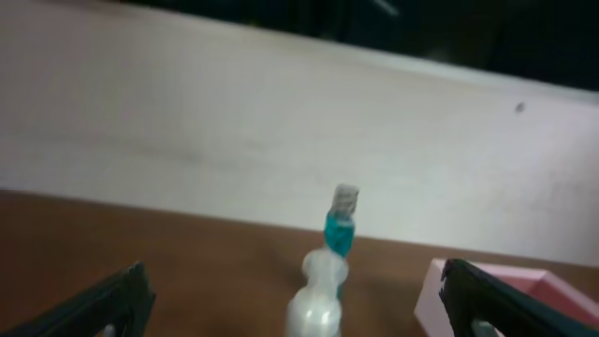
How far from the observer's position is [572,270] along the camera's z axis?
68.8 centimetres

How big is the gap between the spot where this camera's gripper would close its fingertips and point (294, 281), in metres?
0.411

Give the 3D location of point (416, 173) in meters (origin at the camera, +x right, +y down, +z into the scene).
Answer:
(0.250, 0.009, 0.652)

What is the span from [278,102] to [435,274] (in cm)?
40.3

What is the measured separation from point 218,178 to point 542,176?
2.322ft

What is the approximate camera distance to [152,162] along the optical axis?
61.3 centimetres

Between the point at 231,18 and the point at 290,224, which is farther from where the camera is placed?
the point at 290,224

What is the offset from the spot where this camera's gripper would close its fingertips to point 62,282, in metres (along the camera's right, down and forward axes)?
(-0.311, 0.114, 0.298)

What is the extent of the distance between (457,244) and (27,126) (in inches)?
36.94

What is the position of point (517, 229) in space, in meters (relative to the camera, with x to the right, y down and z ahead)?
(0.506, 0.141, 0.703)

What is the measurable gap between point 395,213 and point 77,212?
645 mm

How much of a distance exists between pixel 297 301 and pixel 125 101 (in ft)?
1.713

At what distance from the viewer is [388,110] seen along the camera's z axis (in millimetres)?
613

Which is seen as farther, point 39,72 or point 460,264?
point 39,72

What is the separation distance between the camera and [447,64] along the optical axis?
618mm

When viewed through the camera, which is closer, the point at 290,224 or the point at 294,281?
the point at 294,281

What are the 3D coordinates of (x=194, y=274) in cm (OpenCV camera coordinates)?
(-16.0, 15.8, 45.3)

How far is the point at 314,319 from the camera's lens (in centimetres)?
24.1

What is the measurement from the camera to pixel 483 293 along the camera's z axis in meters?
0.074

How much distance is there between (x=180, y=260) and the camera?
481 millimetres

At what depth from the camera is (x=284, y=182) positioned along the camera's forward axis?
2.117ft

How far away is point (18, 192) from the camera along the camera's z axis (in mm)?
607

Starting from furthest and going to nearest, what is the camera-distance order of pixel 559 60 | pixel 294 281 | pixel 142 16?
pixel 559 60, pixel 142 16, pixel 294 281

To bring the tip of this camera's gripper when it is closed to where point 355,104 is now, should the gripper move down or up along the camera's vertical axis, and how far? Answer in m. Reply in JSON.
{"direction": "up", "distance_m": 0.163}

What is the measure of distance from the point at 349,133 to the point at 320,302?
1.398 feet

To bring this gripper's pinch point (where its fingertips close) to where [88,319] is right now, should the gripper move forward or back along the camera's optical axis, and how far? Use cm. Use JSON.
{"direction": "back", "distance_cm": 2.8}

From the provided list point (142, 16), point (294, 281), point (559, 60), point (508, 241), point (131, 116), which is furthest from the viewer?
point (508, 241)
